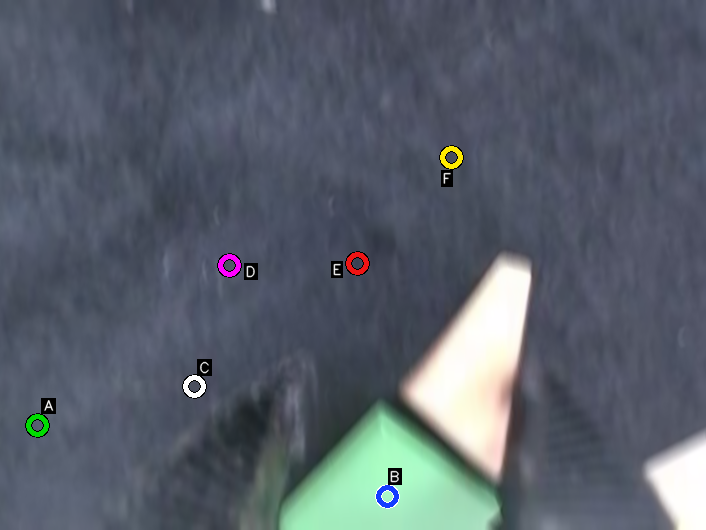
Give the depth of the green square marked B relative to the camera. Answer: 0.13 metres.
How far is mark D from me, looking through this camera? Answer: 0.13 metres.
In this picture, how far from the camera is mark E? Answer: 0.13 metres.
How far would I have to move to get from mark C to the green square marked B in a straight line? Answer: 0.05 metres.
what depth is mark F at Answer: 0.12 metres.
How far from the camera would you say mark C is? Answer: 0.14 metres.
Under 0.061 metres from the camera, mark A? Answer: No.
